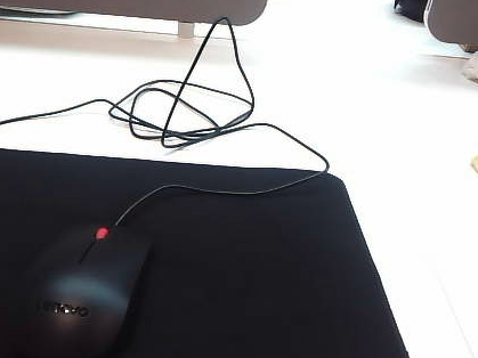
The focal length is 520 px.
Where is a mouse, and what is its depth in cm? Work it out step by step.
Pixel: (82, 278)
Edges: (27, 275), (127, 311)
Size in pixels = sqrt((127 - 27)^2 + (311 - 275)^2) = 106 px
Physical size ≈ 5.6 cm
Distance from the camera = focal length * physical size / size in pixels = 520 * 5.6 / 106 = 27.5 cm
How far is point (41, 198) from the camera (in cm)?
36.5
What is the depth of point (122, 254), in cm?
28.7
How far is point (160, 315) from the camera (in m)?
0.281
